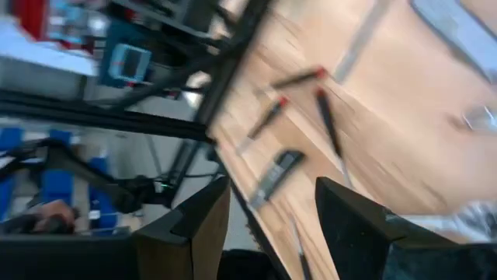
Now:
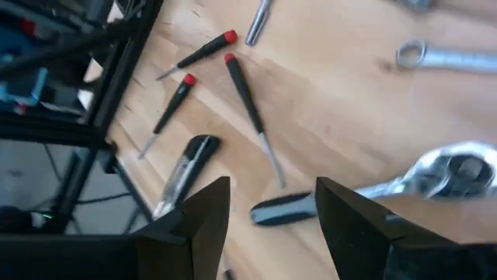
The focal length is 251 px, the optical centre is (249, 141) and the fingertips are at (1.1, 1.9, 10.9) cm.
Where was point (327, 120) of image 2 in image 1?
[395, 156]
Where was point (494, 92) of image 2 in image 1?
out of view
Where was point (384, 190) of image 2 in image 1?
[435, 223]
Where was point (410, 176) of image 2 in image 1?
[459, 217]
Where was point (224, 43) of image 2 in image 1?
[312, 74]
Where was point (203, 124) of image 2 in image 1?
[291, 139]
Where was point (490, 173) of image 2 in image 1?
out of view
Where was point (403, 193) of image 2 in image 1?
[454, 228]
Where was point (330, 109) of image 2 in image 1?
[399, 148]
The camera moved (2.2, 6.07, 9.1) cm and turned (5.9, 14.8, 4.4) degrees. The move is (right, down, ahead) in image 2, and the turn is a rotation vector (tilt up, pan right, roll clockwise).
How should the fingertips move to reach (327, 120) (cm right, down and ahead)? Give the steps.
Match in image 1: (395, 156)
Lens distortion: small
With the camera's turn undone = (395, 156) rotated by (-5.9, -14.8, -4.4) degrees = (320, 171)
Shift in y = 171 - 120 = 51 px
Pixels from centre = 171 - 141 = 30 px
Depth = (focal length · move down - pixels from centre · move ahead) / shift = (251 · 6.07 - 30 · 9.1) / 51 = (1523.57 - 273) / 51 = 1250.57 / 51 = 24.5 cm
Right of the camera = (x - centre x) · depth / focal length = (327 - 249) · 24.5 / 251 = 7.6 cm
Down from the camera = (y - centre y) · depth / focal length = (120 - 141) · 24.5 / 251 = -2.0 cm
From the fingertips = (right, down, depth) - fingertips = (7.6, -2.0, 24.5) - (1.1, 1.9, 10.9) = (6.5, -3.9, 13.6) cm
Between the fingers? no
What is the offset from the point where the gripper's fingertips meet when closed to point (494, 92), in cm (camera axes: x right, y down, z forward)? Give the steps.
Match in image 1: out of view, so can't triangulate
Depth by eye ≈ 17.2 cm
Right of the camera ≈ 17.0 cm
Down from the camera ≈ -3.4 cm
From the fingertips = (right, down, depth) - fingertips = (17.0, -3.4, 17.2) - (1.1, 1.9, 10.9) = (15.9, -5.3, 6.3) cm
Between the fingers? no
